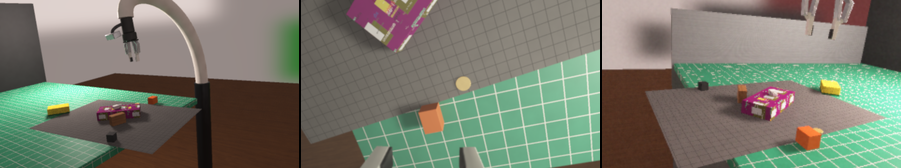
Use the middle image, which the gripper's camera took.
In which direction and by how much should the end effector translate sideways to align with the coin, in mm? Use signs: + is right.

+44

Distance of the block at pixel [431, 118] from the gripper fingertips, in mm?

191

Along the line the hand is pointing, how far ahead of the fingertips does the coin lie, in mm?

205

